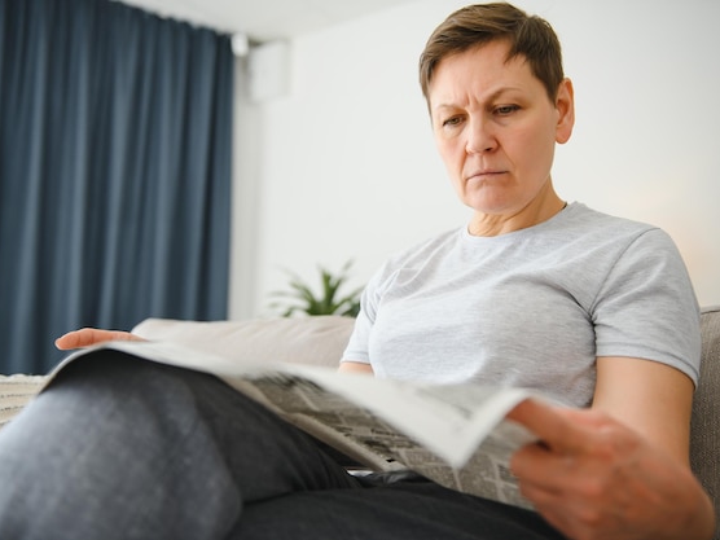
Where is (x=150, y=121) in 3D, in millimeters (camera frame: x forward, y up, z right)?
(3702, 809, -1136)

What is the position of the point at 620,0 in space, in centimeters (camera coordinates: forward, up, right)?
(280, 112, 109)

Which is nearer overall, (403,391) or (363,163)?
(403,391)

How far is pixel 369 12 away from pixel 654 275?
314 centimetres

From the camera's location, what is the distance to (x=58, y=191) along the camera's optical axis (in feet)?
11.0

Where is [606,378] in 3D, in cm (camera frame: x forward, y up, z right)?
(77, -12, 28)

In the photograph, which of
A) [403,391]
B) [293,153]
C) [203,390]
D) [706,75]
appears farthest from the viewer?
[293,153]

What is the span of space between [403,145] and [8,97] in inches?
75.2

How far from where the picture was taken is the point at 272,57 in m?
3.95

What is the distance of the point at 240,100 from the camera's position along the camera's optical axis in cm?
413

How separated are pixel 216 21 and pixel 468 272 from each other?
3313 mm

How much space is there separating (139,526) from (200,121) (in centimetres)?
361

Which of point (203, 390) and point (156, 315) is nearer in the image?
point (203, 390)

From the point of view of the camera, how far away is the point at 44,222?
3.33 m

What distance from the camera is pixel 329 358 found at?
4.90 ft

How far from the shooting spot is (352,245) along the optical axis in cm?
360

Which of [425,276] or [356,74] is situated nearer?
[425,276]

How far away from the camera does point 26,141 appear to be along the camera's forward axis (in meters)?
3.29

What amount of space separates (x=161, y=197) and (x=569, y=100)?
116 inches

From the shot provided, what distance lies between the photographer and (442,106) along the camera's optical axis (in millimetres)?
1040

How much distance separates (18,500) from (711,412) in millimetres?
800

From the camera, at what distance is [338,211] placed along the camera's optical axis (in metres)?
3.69

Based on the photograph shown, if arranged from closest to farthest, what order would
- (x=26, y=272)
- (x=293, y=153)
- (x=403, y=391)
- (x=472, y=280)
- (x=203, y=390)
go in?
(x=403, y=391) < (x=203, y=390) < (x=472, y=280) < (x=26, y=272) < (x=293, y=153)
